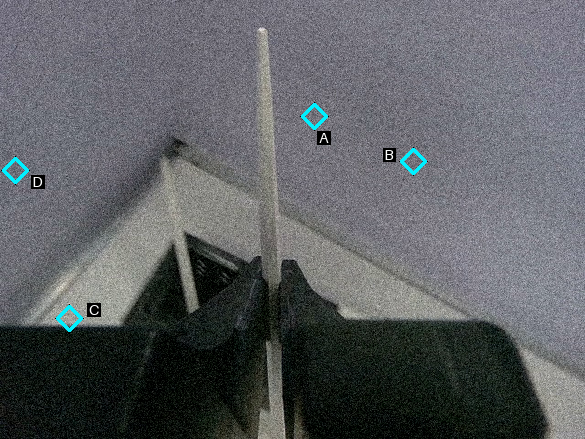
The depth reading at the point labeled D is 31 cm.
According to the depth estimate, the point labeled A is 46 cm from the camera.
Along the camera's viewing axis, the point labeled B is 45 cm out.
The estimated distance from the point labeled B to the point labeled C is 46 cm.
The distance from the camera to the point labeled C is 42 cm.
